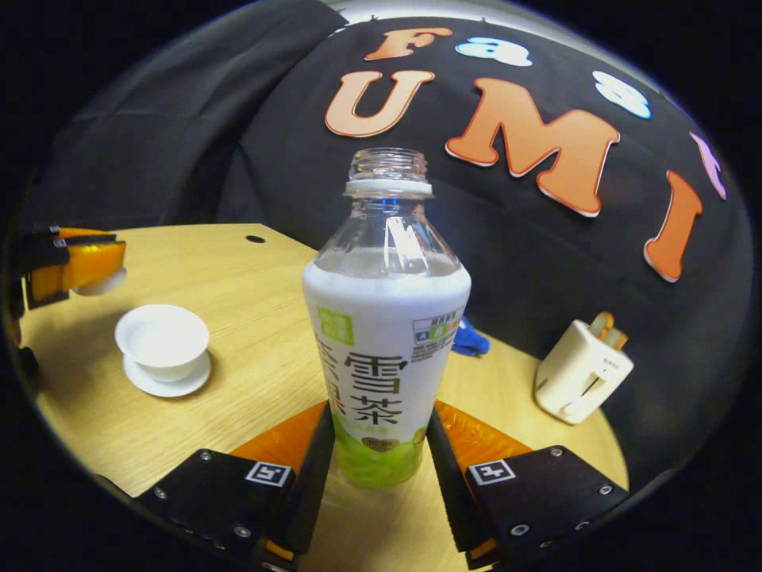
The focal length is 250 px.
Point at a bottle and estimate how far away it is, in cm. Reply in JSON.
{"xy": [386, 279], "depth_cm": 6.5}
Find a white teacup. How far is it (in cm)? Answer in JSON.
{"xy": [161, 334], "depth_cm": 13.6}
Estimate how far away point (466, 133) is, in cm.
41.1
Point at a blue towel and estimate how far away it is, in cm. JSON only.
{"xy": [471, 344], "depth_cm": 42.4}
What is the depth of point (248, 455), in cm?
7.2
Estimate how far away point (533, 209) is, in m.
0.403
